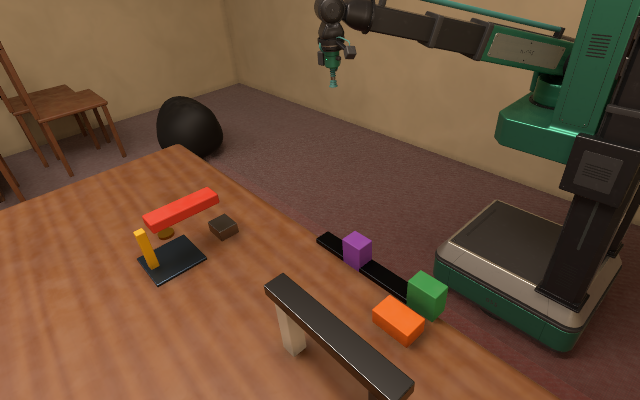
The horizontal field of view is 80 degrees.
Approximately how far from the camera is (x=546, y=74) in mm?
1219

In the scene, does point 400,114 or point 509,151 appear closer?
point 509,151

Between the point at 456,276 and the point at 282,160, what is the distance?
5.128ft

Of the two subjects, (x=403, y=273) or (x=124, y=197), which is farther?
(x=403, y=273)

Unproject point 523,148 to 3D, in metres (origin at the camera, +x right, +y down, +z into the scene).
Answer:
(0.607, -0.154, 1.142)

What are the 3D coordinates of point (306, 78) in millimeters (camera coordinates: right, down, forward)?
(-119, -1073, 3378)

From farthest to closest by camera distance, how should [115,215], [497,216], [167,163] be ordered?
[497,216], [167,163], [115,215]

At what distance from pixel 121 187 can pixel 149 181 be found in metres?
0.082

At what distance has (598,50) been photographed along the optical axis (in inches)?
35.89

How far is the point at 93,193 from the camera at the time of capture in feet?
3.800

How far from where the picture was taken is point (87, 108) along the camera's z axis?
8.679ft

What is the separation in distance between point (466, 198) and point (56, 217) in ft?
6.413

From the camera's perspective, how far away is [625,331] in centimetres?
145.0

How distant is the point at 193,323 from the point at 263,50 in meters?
3.401

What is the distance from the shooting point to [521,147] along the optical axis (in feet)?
3.757

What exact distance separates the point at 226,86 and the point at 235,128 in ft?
3.865

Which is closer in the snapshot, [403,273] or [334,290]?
[334,290]

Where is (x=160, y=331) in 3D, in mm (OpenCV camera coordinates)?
(-303, 250, 726)

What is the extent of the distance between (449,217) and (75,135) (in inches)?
126.88

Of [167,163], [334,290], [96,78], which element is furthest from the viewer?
[96,78]

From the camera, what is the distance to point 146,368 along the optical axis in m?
0.665

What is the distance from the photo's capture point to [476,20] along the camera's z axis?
1.043 m

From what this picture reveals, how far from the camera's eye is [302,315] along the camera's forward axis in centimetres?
54.7
